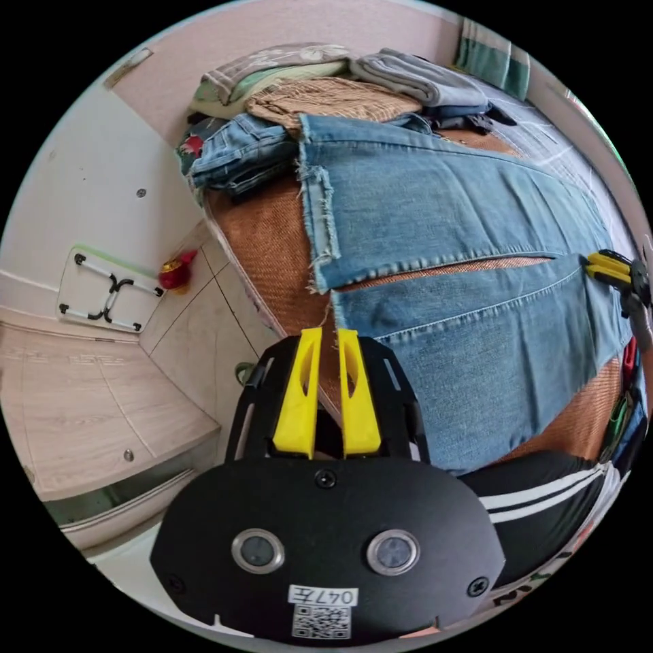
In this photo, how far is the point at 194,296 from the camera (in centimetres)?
114.1

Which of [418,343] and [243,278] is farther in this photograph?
[243,278]

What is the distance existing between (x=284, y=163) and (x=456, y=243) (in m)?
0.34

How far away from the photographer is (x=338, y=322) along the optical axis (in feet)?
0.85

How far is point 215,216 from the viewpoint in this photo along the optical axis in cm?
32.5

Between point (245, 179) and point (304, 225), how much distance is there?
155 mm

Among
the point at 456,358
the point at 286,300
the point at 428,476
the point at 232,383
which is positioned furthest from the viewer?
the point at 232,383

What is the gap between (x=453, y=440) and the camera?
8.89 inches

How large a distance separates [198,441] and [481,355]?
1268mm

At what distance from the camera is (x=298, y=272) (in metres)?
0.28

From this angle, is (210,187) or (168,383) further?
(168,383)

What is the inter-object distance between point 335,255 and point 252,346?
913 mm

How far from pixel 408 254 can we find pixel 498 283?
0.544ft

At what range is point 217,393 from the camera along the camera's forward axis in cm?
105.1

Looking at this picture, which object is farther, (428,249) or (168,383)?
(168,383)

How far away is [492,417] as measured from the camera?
0.716 ft

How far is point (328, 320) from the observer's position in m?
0.28

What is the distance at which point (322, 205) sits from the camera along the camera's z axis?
0.27m

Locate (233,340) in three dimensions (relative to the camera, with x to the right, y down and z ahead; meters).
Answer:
(-0.572, 0.051, 1.060)

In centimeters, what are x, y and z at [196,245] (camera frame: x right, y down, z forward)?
(-98.6, -64.3, 113.8)

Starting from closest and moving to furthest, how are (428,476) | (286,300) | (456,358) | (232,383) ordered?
(428,476)
(456,358)
(286,300)
(232,383)

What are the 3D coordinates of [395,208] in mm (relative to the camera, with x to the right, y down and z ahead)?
(107, -199, 263)

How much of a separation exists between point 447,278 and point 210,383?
4.303 ft
